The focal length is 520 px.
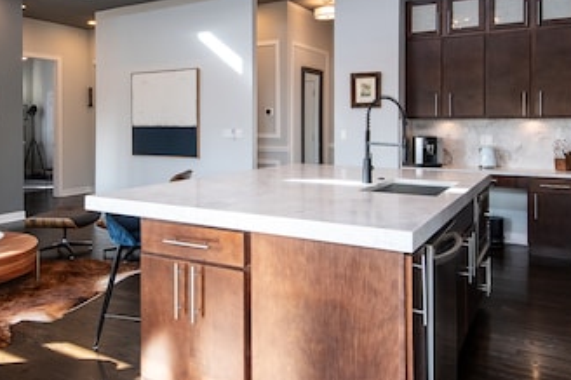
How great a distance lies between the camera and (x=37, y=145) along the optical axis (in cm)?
1090

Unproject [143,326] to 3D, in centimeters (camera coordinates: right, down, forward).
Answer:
(-64, 60, 235)

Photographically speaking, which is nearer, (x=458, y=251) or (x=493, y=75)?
(x=458, y=251)

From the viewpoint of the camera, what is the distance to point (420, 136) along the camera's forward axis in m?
6.22

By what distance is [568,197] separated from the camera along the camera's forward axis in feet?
17.1

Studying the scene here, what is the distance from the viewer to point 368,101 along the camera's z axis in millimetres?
5995

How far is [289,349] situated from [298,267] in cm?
31

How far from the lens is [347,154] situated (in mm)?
6247

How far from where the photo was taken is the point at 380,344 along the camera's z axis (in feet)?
6.04

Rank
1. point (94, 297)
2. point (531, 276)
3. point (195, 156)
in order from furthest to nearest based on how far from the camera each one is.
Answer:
point (195, 156) → point (531, 276) → point (94, 297)

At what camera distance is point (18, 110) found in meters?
6.60

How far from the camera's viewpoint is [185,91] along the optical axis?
703 cm

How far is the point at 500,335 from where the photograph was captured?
3409mm

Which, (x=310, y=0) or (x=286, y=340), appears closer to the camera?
(x=286, y=340)

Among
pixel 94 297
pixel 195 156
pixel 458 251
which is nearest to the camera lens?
pixel 458 251

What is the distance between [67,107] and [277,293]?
8107 mm

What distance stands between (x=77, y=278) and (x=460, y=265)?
3091 millimetres

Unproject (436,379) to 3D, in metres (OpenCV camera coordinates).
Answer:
(0.53, 0.66, 2.03)

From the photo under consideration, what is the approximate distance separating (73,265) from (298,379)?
10.7 ft

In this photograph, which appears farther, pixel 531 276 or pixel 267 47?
pixel 267 47

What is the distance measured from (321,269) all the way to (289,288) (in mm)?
154

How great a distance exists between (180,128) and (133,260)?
273cm

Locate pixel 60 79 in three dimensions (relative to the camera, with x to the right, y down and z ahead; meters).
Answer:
(-4.01, -1.95, 8.67)
